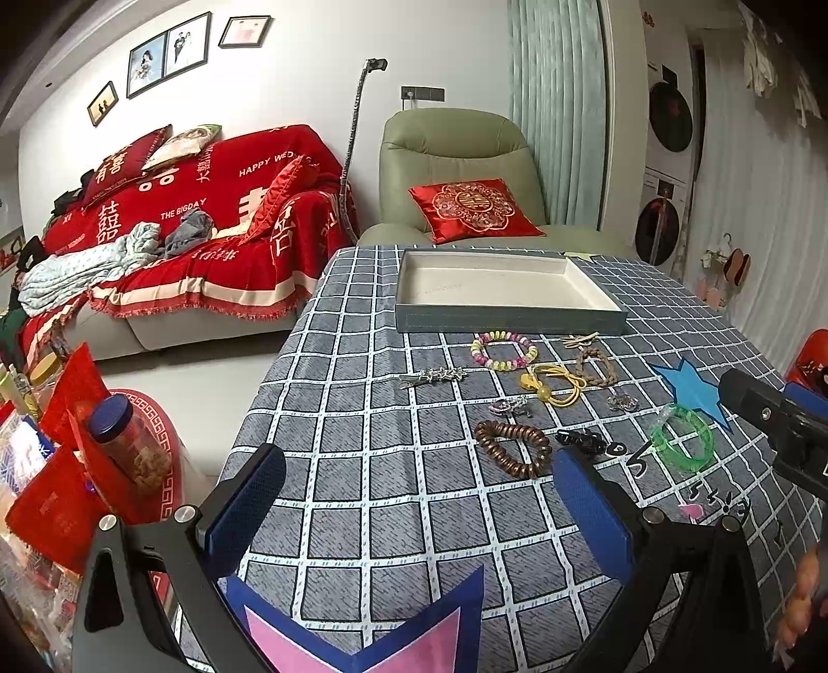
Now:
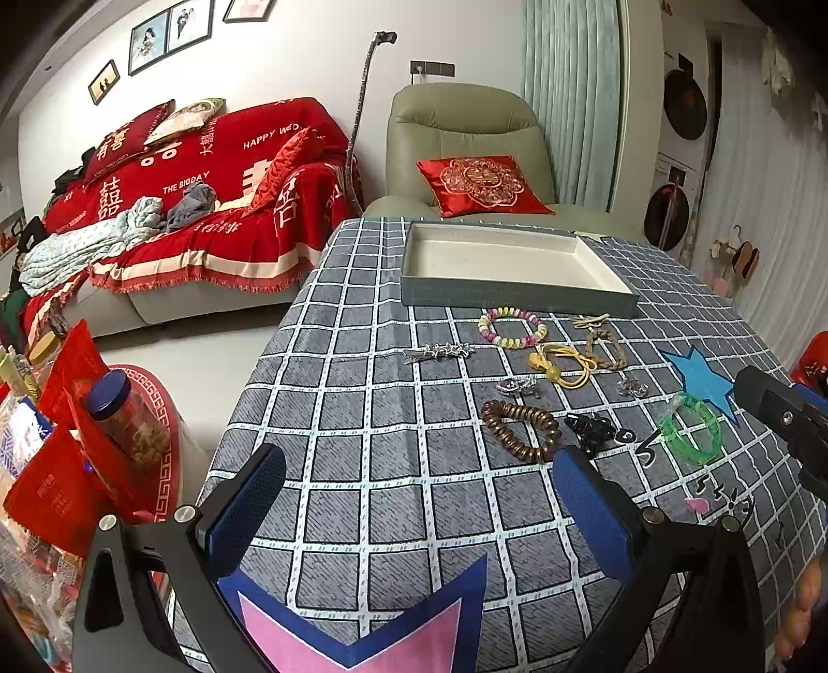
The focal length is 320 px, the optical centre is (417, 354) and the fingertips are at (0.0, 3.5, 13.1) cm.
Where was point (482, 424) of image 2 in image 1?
[476, 444]
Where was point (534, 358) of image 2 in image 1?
[525, 379]
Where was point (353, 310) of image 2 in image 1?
[350, 338]
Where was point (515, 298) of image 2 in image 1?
[506, 321]
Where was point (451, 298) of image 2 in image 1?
[444, 324]
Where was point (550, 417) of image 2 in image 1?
[541, 434]
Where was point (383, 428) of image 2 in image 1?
[381, 450]
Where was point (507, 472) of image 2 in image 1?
[501, 488]
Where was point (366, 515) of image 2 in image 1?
[366, 532]
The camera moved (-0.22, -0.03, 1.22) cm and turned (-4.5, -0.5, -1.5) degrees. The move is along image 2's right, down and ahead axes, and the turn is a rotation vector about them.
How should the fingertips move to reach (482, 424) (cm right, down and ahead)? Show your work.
In image 1: (476, 444)
Lens distortion: small
With the camera's turn undone = (476, 444) rotated by (4.5, 0.5, 1.5) degrees = (476, 419)
Disparity in x = 476 − 482 = -6 px, too small to triangulate
Estimated depth ≈ 22.1 cm
Right of the camera ≈ 4.6 cm
Down from the camera ≈ 5.1 cm
From the fingertips = (right, down, depth) − fingertips = (4.6, 5.1, 22.1) − (0.0, 3.5, 13.1) = (4.6, 1.6, 9.0) cm
Between the fingers? no
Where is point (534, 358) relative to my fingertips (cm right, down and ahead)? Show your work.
In image 1: (525, 379)
Lens distortion: small
With the camera's turn undone = (525, 379) rotated by (4.5, 0.5, 1.5) degrees = (527, 357)
Disparity in x = 527 − 534 = -7 px, too small to triangulate
Estimated depth ≈ 26.8 cm
Right of the camera ≈ 10.3 cm
Down from the camera ≈ 0.4 cm
From the fingertips = (right, down, depth) − fingertips = (10.3, 0.4, 26.8) − (0.0, 3.5, 13.1) = (10.3, -3.1, 13.7) cm
Between the fingers? no
